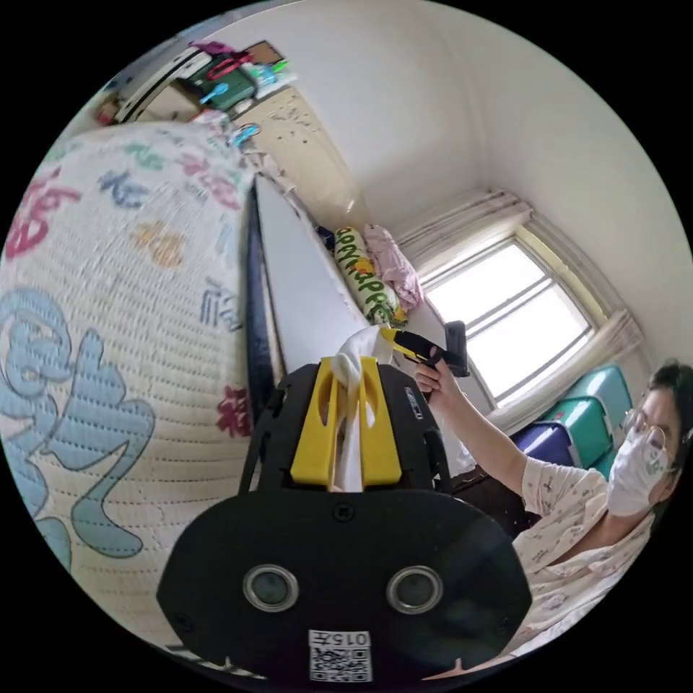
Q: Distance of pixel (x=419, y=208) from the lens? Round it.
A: 2.6 m
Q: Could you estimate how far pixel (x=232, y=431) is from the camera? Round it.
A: 0.2 m
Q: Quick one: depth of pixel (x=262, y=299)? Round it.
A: 0.4 m
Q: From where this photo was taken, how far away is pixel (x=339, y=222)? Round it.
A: 2.5 m
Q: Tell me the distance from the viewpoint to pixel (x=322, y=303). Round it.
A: 0.7 m
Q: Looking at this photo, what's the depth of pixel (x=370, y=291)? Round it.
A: 1.9 m
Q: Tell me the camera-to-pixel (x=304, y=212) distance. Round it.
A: 2.0 m
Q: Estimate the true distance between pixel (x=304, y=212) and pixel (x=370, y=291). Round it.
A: 1.3 m
